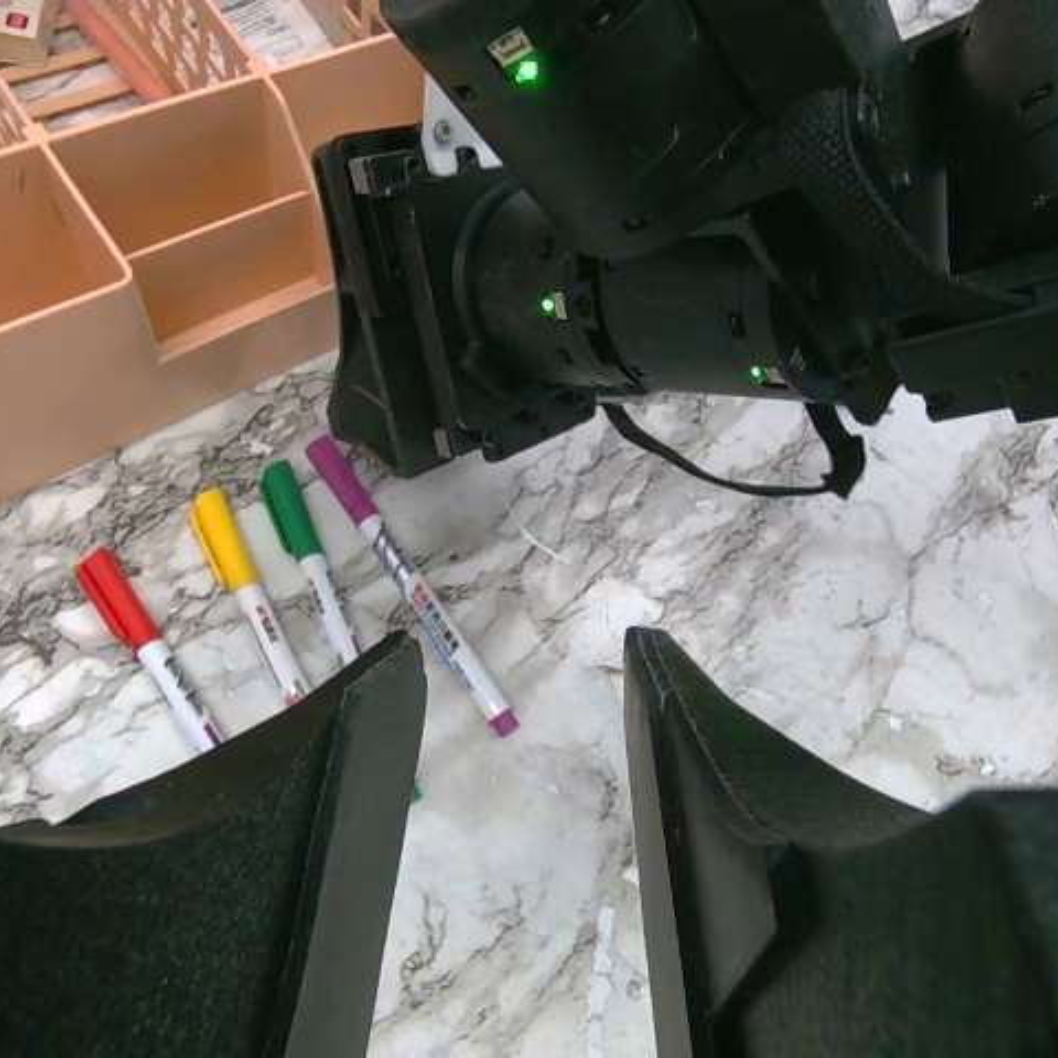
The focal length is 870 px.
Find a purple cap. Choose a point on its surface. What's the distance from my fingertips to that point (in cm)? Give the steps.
Where the fingertips would meet: pixel (521, 648), depth ≈ 14.9 cm
Purple cap: pixel (322, 452), depth ≈ 34.3 cm
Forward = object depth − fingertip depth = 34.3 − 14.9 = 19.4 cm
Right of the fingertips ≈ -8.8 cm
Down from the fingertips ≈ -5.3 cm
Total distance = √(forward² + right² + down²) = √(19.4² + (-8.8)² + (-5.3)²) = 22.0 cm
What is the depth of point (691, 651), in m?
0.360
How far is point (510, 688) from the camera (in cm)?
33.7
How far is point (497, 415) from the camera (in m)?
0.266
